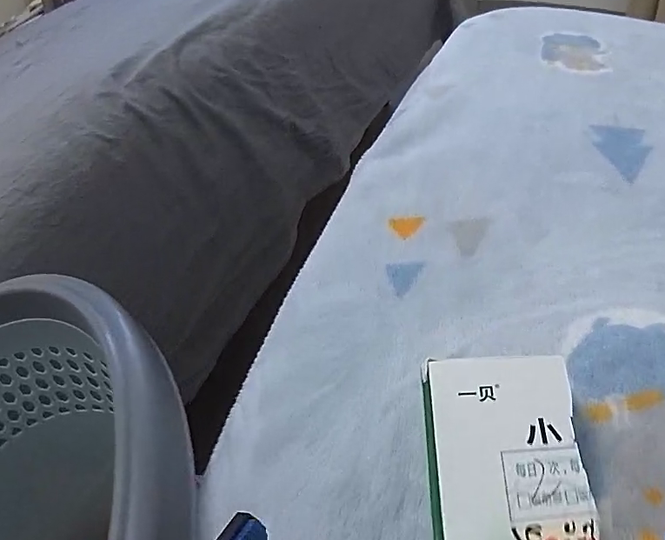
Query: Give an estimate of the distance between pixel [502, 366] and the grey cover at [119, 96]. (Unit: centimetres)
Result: 41.2cm
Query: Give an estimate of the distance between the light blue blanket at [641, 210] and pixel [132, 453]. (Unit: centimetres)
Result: 21.5cm
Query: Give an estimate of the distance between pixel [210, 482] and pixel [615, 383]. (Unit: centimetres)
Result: 13.1cm
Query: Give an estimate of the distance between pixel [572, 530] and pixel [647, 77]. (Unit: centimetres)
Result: 32.1cm
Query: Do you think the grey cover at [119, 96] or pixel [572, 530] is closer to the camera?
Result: pixel [572, 530]
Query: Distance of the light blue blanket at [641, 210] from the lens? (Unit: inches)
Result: 8.0in
